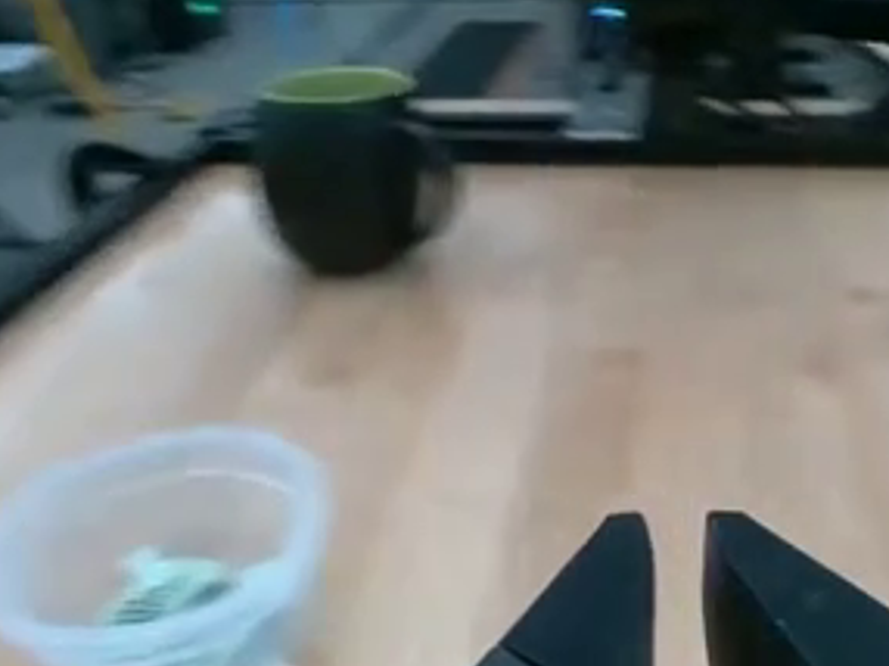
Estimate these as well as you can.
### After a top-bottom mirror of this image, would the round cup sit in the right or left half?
left

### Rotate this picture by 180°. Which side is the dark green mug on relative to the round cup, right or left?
left

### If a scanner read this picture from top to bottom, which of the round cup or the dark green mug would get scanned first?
the dark green mug

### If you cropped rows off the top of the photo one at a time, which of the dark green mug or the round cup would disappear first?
the dark green mug

